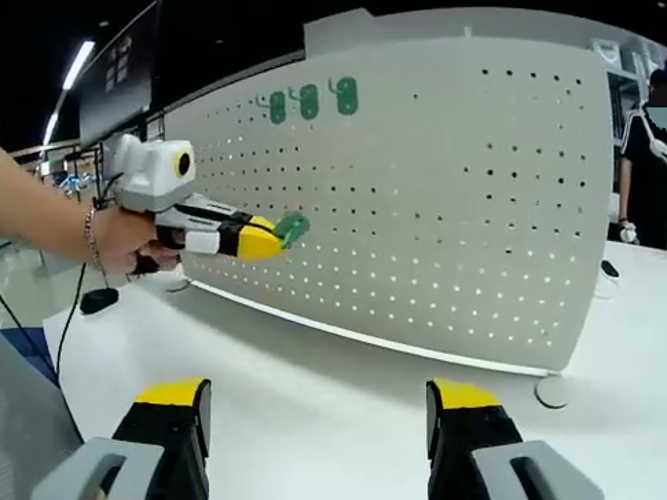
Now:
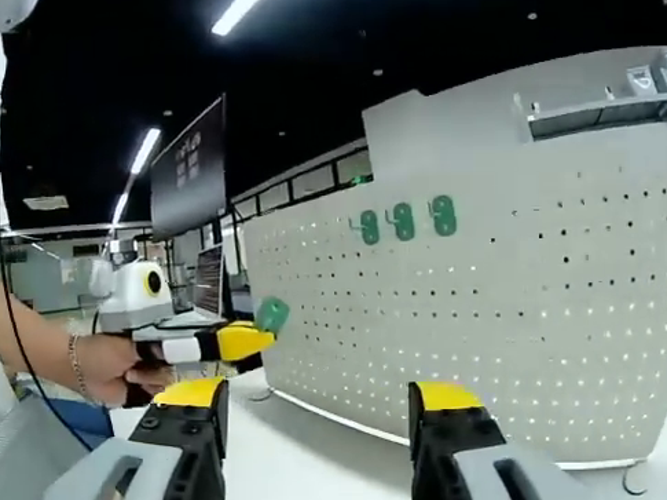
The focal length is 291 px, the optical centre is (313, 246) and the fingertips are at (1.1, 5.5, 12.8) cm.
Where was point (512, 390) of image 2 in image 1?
[430, 293]
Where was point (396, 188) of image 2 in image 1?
[323, 69]
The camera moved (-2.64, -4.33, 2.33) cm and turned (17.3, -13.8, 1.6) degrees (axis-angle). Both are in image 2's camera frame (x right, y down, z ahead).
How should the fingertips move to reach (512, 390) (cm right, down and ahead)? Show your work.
Same point in image 1: (430, 293)
Lens distortion: too large to triangulate
Estimated depth ~ 23.5 cm
Right of the camera ~ 21.8 cm
Down from the camera ~ 15.8 cm
Offset = (right, down, depth) - fingertips = (21.8, 15.8, 23.5) - (1.1, 5.5, 12.8) = (20.7, 10.3, 10.7) cm
Is that point where the fingertips would close? no
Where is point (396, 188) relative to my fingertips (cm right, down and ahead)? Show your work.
Same point in image 1: (323, 69)
Lens distortion: too large to triangulate
Estimated depth ~ 33.4 cm
Right of the camera ~ 10.0 cm
Down from the camera ~ -6.9 cm
Offset = (right, down, depth) - fingertips = (10.0, -6.9, 33.4) - (1.1, 5.5, 12.8) = (8.9, -12.4, 20.6) cm
Is that point where the fingertips would close? no
